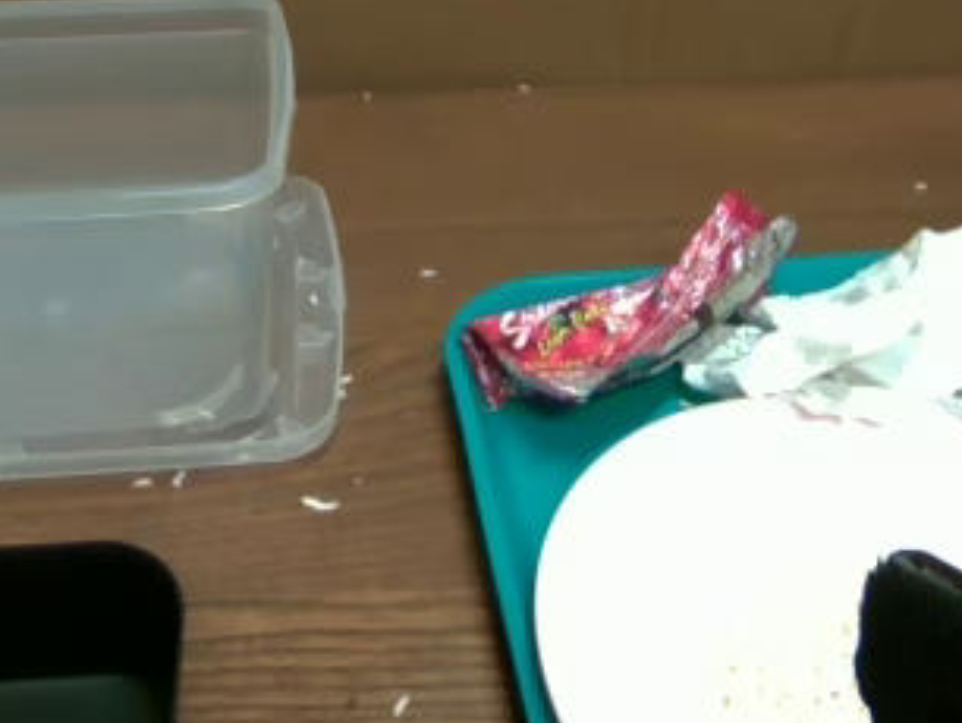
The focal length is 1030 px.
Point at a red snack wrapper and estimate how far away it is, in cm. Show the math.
Pixel: (558, 350)
Edge pixels: (481, 389), (792, 231)
Size in pixels = sqrt((792 - 481)^2 + (389 - 231)^2) = 349 px
Actual size ≈ 13.4 cm
Distance from the camera = focal length * actual size / size in pixels = 1030 * 13.4 / 349 = 39.5 cm
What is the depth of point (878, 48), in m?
0.624
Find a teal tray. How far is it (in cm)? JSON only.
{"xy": [532, 444], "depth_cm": 34.7}
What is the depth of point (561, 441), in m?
0.348
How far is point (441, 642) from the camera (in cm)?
28.4
